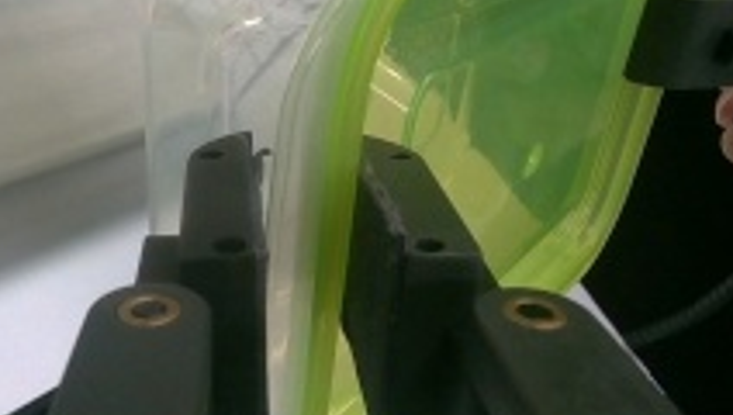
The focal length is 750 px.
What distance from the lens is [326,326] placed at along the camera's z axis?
105 millimetres

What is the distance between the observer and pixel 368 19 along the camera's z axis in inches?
3.84

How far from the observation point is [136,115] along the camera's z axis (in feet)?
1.277

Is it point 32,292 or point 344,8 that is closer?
point 344,8

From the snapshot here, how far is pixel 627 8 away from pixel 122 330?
172 mm

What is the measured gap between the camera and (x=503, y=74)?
196 mm

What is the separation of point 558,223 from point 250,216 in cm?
14.8

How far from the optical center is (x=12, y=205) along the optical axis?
1.091ft

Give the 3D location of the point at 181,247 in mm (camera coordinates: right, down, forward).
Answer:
(-21, 4, 82)

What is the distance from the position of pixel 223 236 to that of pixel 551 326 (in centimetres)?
3.6

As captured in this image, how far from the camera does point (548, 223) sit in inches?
8.65

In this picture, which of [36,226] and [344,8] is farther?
[36,226]

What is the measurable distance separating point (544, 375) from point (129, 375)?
3.7 cm

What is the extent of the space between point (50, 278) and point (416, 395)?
284 millimetres

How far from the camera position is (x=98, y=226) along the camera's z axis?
358mm

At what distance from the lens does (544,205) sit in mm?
218

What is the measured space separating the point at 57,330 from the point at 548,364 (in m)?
0.294

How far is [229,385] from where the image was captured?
85 millimetres

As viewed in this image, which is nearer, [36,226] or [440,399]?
[440,399]

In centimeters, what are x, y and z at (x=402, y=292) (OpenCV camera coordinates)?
(0.4, 0.9, 8.4)

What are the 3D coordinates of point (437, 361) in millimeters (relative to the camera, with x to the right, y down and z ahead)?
(8, 17, 87)
